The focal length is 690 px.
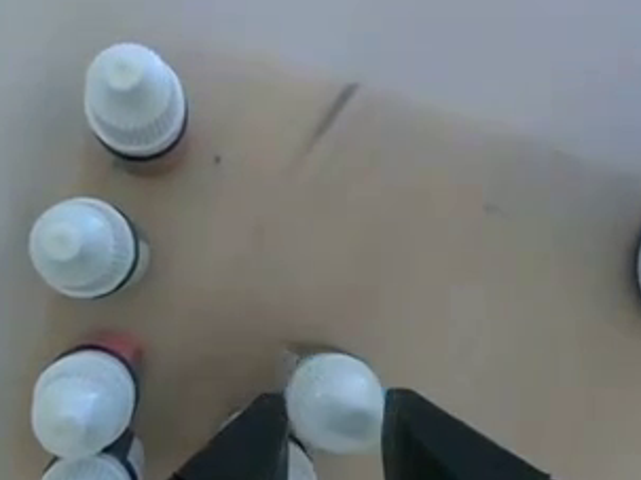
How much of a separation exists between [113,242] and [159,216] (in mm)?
41

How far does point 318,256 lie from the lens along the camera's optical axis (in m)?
0.160

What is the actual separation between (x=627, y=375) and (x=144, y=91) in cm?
13.5

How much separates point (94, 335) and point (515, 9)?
0.413 feet

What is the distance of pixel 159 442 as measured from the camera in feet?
0.493

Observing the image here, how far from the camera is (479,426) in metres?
0.166

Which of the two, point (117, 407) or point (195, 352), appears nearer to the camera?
point (117, 407)

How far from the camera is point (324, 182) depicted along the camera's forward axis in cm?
16.1

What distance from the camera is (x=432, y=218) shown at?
0.166 meters

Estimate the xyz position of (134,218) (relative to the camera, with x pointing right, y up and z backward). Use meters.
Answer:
(-0.042, 0.005, -0.152)

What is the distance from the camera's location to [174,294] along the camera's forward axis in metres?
0.153

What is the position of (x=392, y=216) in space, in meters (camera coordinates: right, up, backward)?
(0.016, 0.005, -0.164)

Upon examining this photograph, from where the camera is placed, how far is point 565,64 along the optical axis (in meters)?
0.177

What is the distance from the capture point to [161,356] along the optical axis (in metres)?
0.151

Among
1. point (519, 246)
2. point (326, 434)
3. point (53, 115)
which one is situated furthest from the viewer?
point (519, 246)

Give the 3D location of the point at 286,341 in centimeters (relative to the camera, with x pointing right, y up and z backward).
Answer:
(-0.8, -2.4, -15.7)

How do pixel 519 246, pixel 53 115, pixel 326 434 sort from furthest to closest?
pixel 519 246
pixel 53 115
pixel 326 434

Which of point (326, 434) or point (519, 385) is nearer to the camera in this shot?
point (326, 434)

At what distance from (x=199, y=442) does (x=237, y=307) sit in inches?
1.27

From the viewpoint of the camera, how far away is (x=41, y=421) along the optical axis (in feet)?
0.353

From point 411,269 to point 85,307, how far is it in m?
0.076

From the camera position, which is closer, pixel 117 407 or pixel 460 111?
pixel 117 407

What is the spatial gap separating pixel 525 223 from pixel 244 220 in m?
0.068
